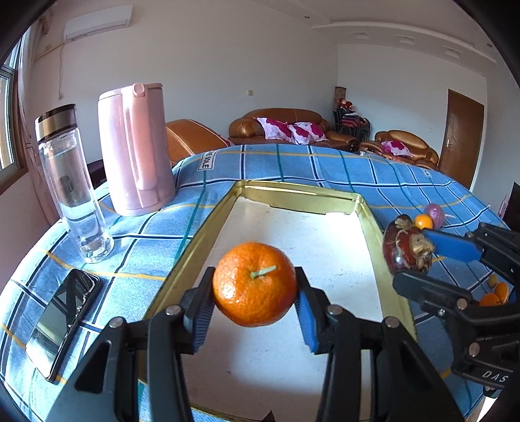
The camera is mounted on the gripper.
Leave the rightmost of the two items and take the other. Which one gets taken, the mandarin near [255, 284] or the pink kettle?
the pink kettle

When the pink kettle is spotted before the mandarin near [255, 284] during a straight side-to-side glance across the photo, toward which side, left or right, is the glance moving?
right

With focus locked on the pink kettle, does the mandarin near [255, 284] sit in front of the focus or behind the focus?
in front of the focus

